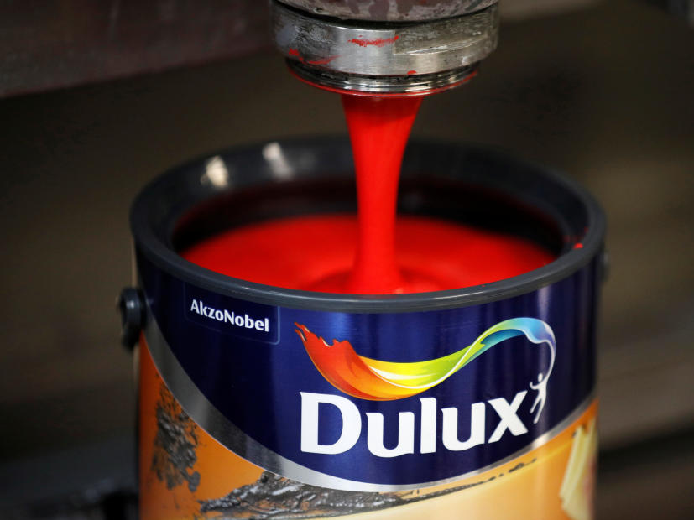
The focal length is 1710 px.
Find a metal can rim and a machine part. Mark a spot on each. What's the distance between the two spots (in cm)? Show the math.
Metal can rim: at (361, 301), depth ≈ 59.4 cm
Machine part: at (383, 81), depth ≈ 60.1 cm
Difference in the image plane ≈ 7.8 cm
Depth difference = 60.1 − 59.4 = 0.7 cm
Distance = √(difference in the image plane² + depth difference²) = √(7.8² + 0.7²) = 7.8 cm
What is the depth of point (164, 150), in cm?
84.6
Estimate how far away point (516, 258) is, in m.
0.710
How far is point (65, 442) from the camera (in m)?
0.876
